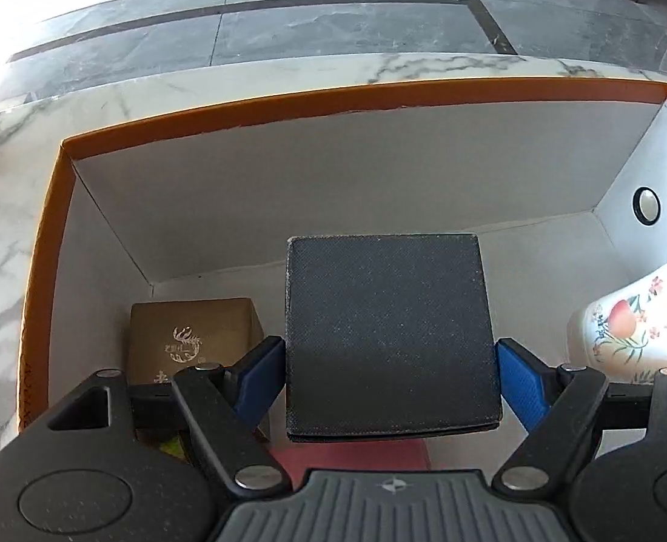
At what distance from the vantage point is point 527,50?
105.6cm

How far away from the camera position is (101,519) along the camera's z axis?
0.170ft

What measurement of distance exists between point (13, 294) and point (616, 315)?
13.70 inches

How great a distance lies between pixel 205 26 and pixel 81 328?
121.8 cm

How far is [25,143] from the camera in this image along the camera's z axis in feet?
1.062

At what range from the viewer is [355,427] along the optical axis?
12.8 cm

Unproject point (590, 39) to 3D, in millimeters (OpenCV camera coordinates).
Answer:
(790, -727, 1120)

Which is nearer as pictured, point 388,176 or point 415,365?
point 415,365

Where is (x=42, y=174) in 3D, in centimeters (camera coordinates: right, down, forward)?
(-23.5, -7.1, 30.3)

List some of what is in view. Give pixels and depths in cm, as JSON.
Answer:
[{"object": "dark grey square box", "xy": [389, 336], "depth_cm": 14.4}, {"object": "big storage box", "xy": [331, 118], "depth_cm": 17.4}, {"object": "small brown box", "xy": [192, 336], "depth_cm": 19.0}]

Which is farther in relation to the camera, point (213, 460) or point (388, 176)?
point (388, 176)

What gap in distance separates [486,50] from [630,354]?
1.112m

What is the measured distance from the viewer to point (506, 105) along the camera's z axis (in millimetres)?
180

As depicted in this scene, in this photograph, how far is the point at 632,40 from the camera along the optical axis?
1153mm

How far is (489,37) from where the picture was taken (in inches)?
42.29

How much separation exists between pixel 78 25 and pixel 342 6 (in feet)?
2.975

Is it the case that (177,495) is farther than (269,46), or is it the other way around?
(269,46)

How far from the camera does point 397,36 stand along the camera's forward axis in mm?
1061
